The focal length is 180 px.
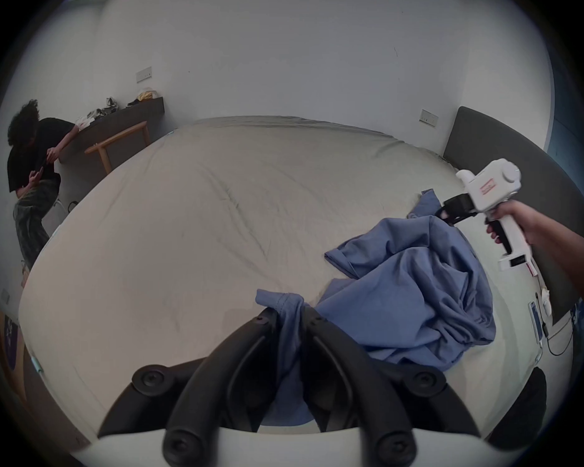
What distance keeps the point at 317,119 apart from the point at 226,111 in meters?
0.637

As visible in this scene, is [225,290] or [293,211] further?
[293,211]

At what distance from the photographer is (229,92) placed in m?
0.890

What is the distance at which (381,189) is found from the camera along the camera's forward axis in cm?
42.8

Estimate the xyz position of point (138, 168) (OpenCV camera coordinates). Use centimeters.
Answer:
(-53.7, -22.7, 44.0)

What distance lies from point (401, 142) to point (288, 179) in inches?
43.68

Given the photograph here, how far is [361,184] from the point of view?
43.0 centimetres

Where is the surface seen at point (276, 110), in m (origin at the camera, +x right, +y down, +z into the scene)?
(-0.101, -0.821, 0.994)

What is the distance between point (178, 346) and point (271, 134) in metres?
0.780

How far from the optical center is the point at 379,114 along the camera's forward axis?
3.135 feet

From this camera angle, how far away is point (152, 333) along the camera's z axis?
0.148m

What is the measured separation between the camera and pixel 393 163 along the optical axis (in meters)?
0.600

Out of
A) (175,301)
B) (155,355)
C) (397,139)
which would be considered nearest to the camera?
(155,355)

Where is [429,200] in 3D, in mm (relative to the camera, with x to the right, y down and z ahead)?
(376, -89, 386)

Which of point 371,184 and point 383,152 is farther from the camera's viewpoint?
point 383,152

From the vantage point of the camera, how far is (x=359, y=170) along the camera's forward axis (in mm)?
497

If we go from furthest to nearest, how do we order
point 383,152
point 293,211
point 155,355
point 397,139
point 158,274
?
point 397,139
point 383,152
point 293,211
point 158,274
point 155,355

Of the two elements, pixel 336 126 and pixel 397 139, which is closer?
pixel 336 126

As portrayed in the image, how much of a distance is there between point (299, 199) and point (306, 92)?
1.003 meters

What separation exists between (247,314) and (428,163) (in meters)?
1.094

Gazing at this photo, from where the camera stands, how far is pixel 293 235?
0.931 feet

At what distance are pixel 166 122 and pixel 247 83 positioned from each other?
2.370 feet

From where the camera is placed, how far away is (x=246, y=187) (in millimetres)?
372
